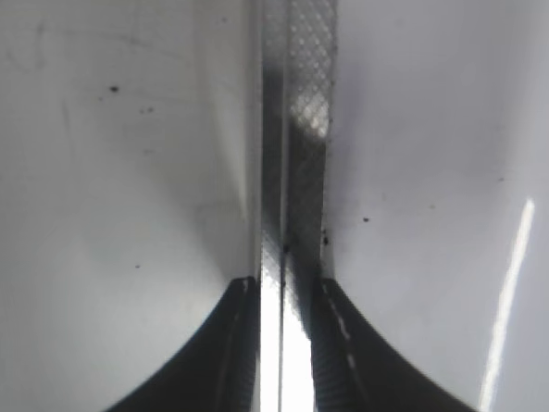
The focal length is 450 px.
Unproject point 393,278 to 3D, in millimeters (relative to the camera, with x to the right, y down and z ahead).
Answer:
(34, 21, 134)

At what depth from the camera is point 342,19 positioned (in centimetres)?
10.2

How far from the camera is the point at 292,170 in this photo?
11.1cm

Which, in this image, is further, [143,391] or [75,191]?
[75,191]

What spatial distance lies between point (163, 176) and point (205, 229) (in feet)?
0.061

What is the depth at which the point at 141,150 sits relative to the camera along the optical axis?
4.53 inches

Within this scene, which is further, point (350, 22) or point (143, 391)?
point (350, 22)

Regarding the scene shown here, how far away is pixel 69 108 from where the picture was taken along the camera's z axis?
10.9cm

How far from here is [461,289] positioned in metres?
0.141

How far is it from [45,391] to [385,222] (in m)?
0.112

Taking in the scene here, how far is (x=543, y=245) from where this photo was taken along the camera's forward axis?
139 millimetres

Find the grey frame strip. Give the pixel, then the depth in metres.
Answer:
(305, 124), 0.107 metres

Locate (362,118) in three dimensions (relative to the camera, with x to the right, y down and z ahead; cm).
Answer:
(2.2, -2.2, 11.2)

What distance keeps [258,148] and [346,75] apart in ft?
0.089

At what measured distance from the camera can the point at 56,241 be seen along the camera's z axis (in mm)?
121

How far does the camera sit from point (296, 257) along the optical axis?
0.119 metres

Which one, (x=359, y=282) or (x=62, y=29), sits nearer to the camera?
(x=62, y=29)

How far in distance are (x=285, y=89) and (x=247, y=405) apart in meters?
0.070
